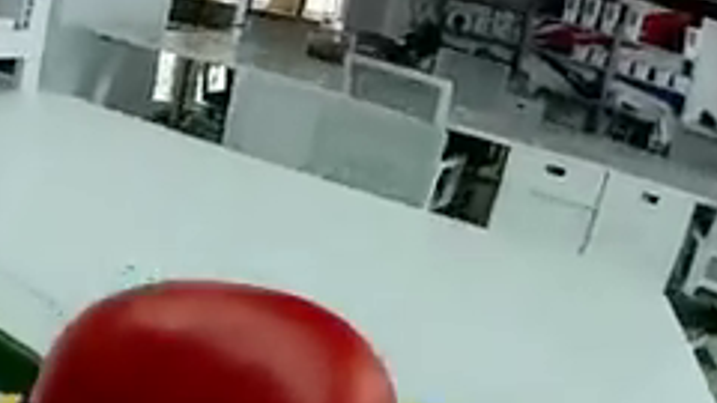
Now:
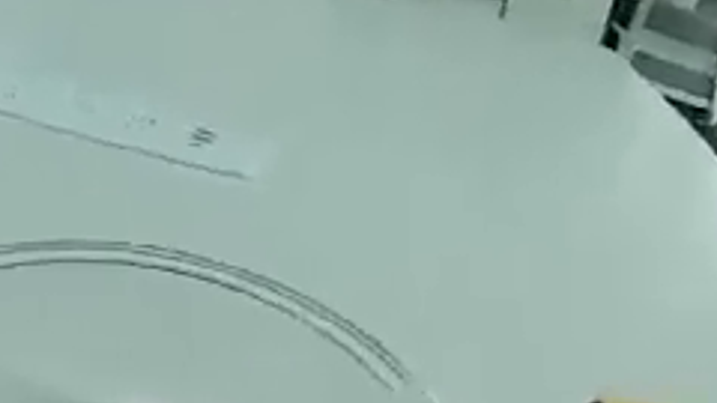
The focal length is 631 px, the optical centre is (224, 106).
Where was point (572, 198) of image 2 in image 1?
[554, 400]
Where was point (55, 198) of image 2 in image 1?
hidden
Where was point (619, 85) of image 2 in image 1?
[643, 308]
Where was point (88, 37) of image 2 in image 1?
[241, 255]
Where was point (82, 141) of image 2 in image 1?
hidden
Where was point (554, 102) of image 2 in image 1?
[574, 327]
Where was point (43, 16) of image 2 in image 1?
[208, 233]
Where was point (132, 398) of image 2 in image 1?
out of view
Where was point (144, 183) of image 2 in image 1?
hidden
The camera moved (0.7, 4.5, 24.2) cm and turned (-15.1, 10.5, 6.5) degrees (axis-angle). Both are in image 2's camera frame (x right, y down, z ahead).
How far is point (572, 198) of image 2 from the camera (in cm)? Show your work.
Same point in image 1: (554, 400)
Lens distortion: too large to triangulate
Depth ~ 38.8 cm
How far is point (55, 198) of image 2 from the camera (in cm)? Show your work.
Same point in image 1: hidden, so can't triangulate
Depth ~ 31.1 cm
